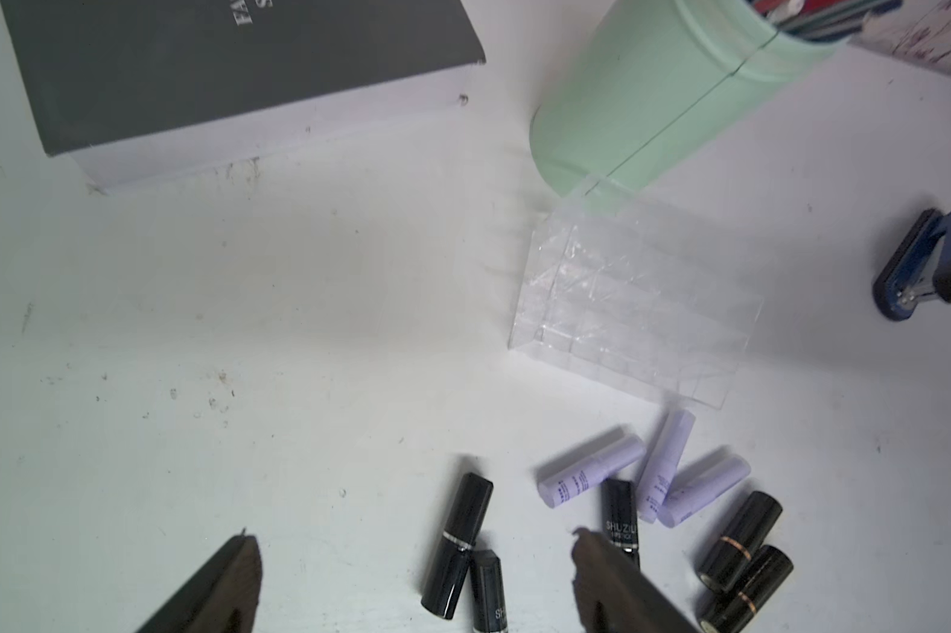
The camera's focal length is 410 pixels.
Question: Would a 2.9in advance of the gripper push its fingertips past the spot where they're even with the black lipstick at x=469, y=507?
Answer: no

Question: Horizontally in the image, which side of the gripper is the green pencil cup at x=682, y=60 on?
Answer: right

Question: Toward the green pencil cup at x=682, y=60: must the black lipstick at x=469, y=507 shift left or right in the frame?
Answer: right

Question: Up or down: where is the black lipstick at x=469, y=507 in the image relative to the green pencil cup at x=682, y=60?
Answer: down

